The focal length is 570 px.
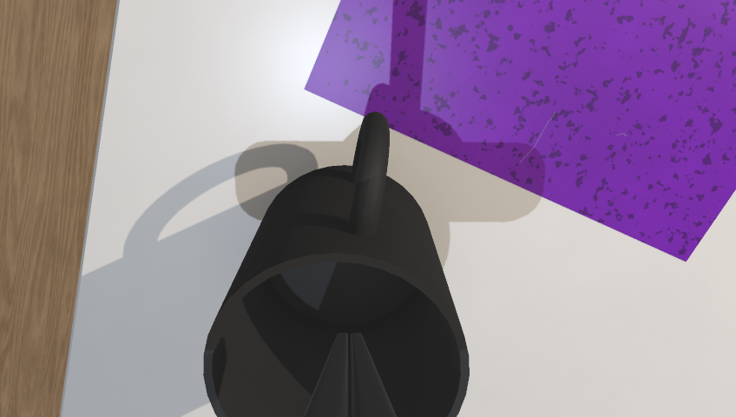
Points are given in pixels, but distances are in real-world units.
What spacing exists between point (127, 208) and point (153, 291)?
4.7 centimetres

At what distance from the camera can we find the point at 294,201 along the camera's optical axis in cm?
24.2

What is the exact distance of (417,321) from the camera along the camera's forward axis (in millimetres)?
272

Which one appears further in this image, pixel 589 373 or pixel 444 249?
pixel 589 373

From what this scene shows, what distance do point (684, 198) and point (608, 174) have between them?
43 millimetres

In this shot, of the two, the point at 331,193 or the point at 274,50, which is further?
the point at 274,50

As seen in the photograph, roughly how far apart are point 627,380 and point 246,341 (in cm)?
22.2

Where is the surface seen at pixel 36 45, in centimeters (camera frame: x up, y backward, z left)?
(28.4, -99.2, 58.0)

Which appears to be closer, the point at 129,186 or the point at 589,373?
the point at 129,186

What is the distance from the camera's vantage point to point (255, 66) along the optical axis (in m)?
0.267

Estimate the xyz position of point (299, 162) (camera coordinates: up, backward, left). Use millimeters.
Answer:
(23, -282, 34)

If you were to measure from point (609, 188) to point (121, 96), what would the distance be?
0.245 metres

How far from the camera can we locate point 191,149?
27.9 centimetres

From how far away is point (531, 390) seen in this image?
327mm

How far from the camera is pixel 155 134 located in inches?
10.88

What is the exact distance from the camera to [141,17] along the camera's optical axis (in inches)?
10.19

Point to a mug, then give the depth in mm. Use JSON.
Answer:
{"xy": [337, 297], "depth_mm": 301}

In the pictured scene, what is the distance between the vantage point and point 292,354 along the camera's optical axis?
0.265 meters
